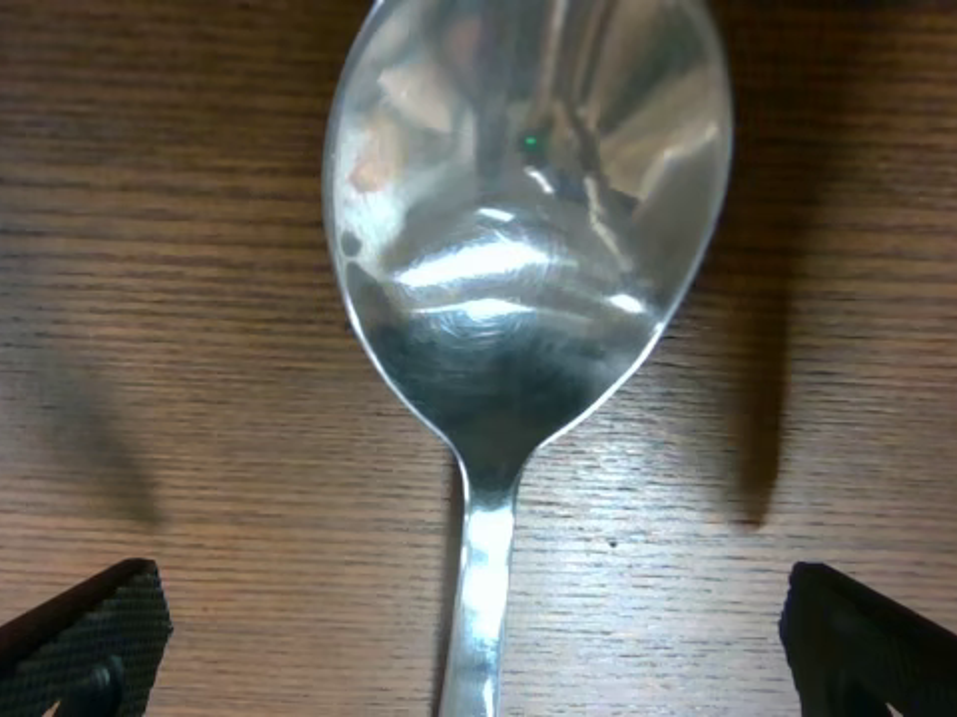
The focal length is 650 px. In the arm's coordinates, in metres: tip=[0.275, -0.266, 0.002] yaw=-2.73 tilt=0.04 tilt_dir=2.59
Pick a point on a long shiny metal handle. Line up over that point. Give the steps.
Long shiny metal handle: at (469, 688)
Spot straight below the gripper: (464, 549)
Error right in the image: about 0.001 m
Error up in the image: about -0.033 m
Image right, in the arm's axes = (cos(yaw), sin(yaw)) = (cos(-2.73), sin(-2.73)) = (-0.916, -0.400)
Image up, in the arm's axes = (-sin(yaw), cos(yaw)) = (0.400, -0.916)
Move = error right * image right + error up * image up = 0.001 * (-0.916, -0.400) + (-0.033) * (0.400, -0.916) = (-0.014, 0.030) m
New position = tip + move = (0.275, -0.266) + (-0.014, 0.030) = (0.261, -0.236) m
Length of the move = sqrt((-0.014)^2 + 0.030^2) = 0.033 m
Lined up already (within 0.02 m)? 0.033 >= 0.02, so no
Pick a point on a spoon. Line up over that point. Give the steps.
Spoon: at (533, 128)
Spot straight below the gripper: (464, 549)
Error right in the image: about 0.007 m
Error up in the image: about 0.064 m
Image right, in the arm's axes = (cos(yaw), sin(yaw)) = (cos(-2.73), sin(-2.73)) = (-0.916, -0.400)
Image up, in the arm's axes = (-sin(yaw), cos(yaw)) = (0.400, -0.916)
Move = error right * image right + error up * image up = 0.007 * (-0.916, -0.400) + 0.064 * (0.400, -0.916) = (0.019, -0.061) m
New position = tip + move = (0.275, -0.266) + (0.019, -0.061) = (0.294, -0.327) m
Length of the move = sqrt(0.019^2 + (-0.061)^2) = 0.064 m
Lined up already (within 0.02 m)? 0.064 >= 0.02, so no
